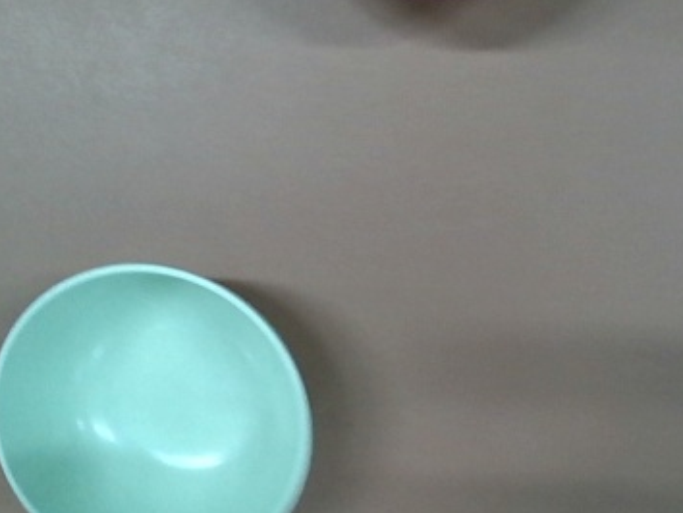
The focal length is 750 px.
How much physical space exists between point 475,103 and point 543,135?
0.033m

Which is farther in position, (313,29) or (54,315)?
(313,29)

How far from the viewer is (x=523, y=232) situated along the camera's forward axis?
1.098 ft

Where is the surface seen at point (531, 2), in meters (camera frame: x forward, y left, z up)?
(0.326, -0.081, 0.106)

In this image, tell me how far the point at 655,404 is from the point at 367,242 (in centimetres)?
15.2

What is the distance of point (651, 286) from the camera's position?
330mm

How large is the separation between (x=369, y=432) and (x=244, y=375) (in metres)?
0.066

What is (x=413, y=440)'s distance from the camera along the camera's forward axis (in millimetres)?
349

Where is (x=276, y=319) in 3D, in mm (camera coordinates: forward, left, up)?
(353, 30, -30)

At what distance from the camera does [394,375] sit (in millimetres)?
347

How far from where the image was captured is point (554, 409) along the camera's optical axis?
0.340 m

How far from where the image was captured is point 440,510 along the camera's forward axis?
0.351 metres

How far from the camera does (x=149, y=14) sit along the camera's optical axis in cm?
34.4

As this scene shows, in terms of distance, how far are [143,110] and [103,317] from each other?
0.313 ft

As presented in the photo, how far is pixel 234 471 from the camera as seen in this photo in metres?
0.345

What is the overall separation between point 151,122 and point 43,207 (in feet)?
0.219

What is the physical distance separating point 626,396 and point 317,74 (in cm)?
20.2

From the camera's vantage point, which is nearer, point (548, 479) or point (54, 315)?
point (54, 315)

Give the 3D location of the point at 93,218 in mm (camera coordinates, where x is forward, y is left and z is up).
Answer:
(357, 116, 17)

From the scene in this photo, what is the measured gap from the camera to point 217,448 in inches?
13.91
